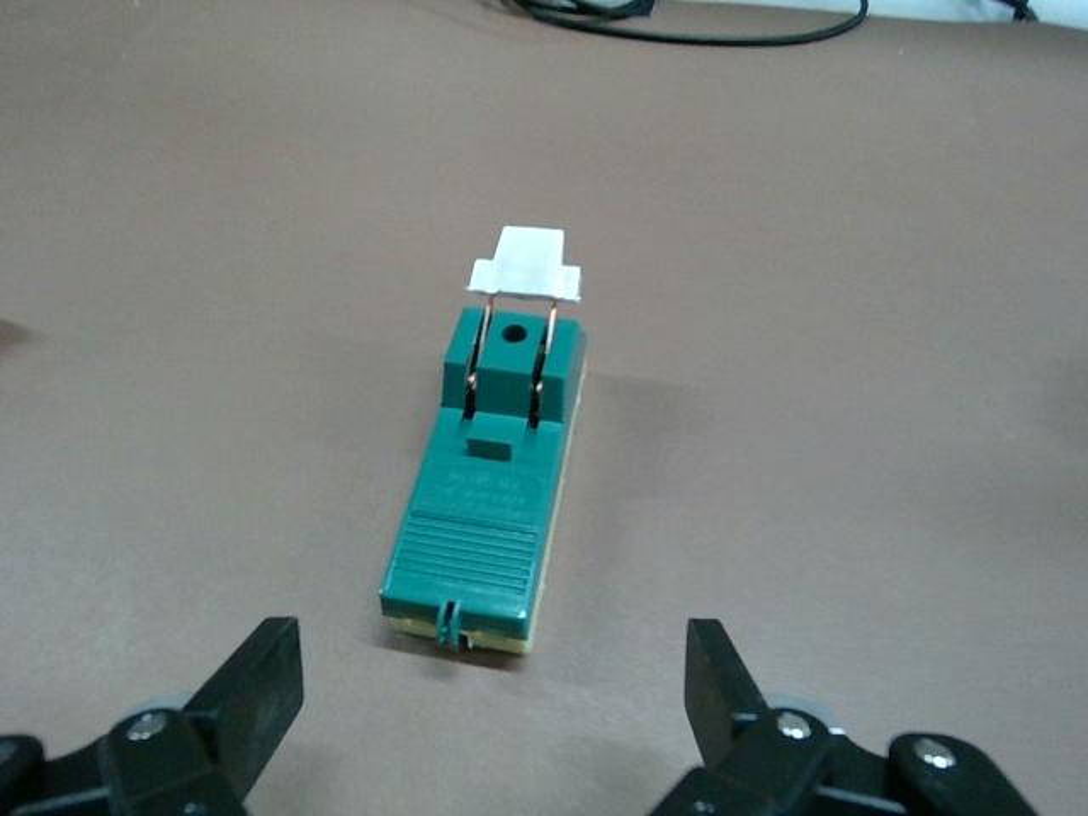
The narrow dark green load switch: how wide? (in cm) A rough figure will do.
4 cm.

Please, the length of the narrow dark green load switch? (in cm) A rough figure will do.
14 cm.

Camera distance of the narrow dark green load switch? (in cm) A rough figure will do.
19 cm.

